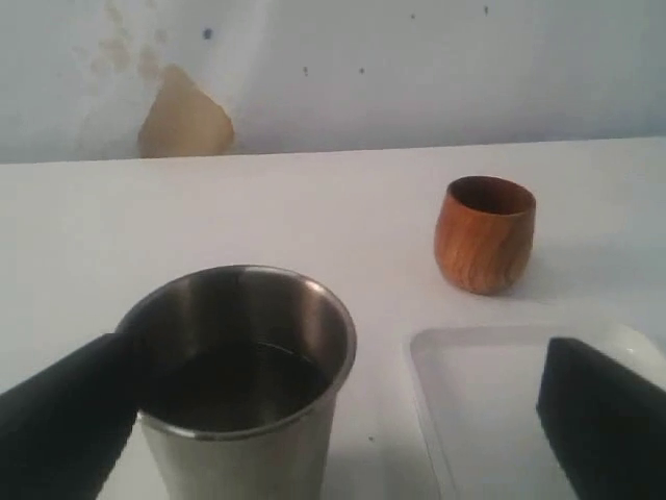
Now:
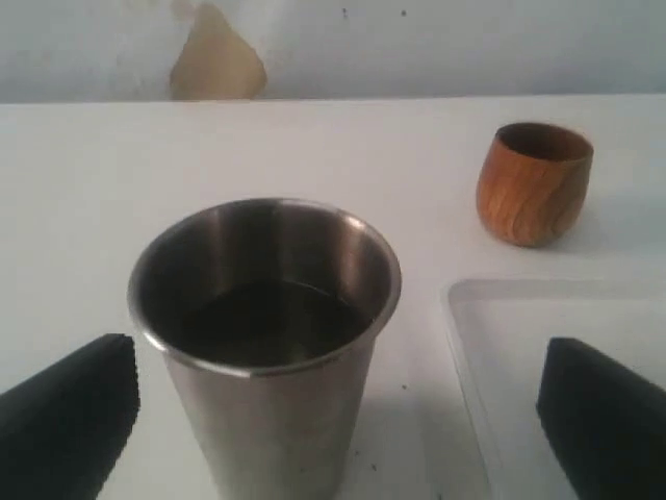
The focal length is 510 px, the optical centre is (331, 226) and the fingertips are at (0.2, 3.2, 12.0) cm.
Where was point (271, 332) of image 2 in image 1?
[243, 395]
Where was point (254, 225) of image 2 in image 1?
[222, 292]
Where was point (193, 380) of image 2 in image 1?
[167, 446]
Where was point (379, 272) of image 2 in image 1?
[337, 333]
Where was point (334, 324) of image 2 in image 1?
[299, 381]
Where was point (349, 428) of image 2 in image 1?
[317, 485]
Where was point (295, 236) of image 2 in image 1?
[260, 301]
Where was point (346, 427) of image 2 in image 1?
[312, 482]
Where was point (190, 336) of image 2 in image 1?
[166, 398]
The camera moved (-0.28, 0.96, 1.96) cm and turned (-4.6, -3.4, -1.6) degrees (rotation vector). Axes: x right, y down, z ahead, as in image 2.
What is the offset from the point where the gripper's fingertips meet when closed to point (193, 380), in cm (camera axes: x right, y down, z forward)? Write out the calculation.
In image 1: (167, 446)
Lens distortion: small, but the parallax is too slight for a reliable depth
Depth by eye ≈ 15.4 cm
Right of the camera = (x − centre x) × depth / focal length = (193 − 331) × 15.4 / 510 = -4.2 cm
Down from the camera = (y − centre y) × depth / focal length = (380 − 226) × 15.4 / 510 = 4.7 cm
Offset = (right, down, depth) − fingertips = (-4.2, 4.7, 15.4) − (0.2, 3.2, 12.0) = (-4.4, 1.5, 3.4) cm
Would closing now pinch that exact spot? no
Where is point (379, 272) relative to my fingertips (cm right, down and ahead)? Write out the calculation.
In image 1: (337, 333)
Lens distortion: small
Without the rotation = (337, 333) rotated by (4.6, 3.4, 1.6) degrees = (365, 292)
Parallax in y = 292 − 272 = 20 px
Pixels from centre = 292 − 226 = 66 px
Depth = (focal length × move down − pixels from centre × move ahead) / parallax = (510 × 0.96 − 66 × 1.96) / 20 = (489.6 − 129.36) / 20 = 360.24 / 20 = 18.0 cm
Right of the camera = (x − centre x) × depth / focal length = (379 − 331) × 18.0 / 510 = 1.7 cm
Down from the camera = (y − centre y) × depth / focal length = (272 − 226) × 18.0 / 510 = 1.6 cm
Offset = (right, down, depth) − fingertips = (1.7, 1.6, 18.0) − (0.2, 3.2, 12.0) = (1.5, -1.6, 6.0) cm
Would closing now pinch that exact spot? no
